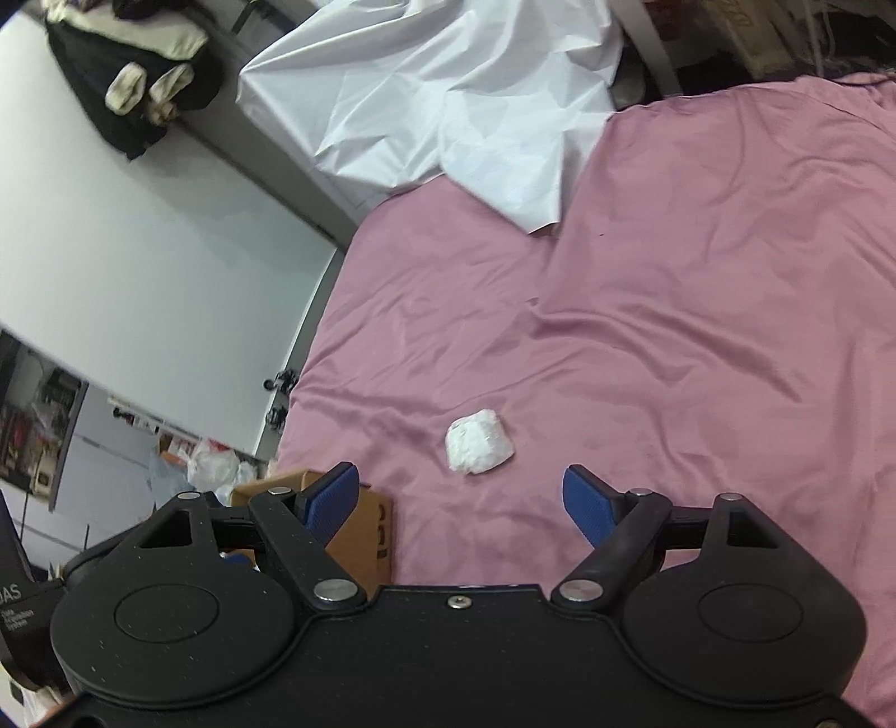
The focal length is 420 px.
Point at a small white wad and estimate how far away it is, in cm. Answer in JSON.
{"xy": [479, 443], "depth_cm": 28.8}
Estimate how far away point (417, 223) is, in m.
0.520
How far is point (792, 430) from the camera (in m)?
0.176
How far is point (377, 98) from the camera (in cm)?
57.3
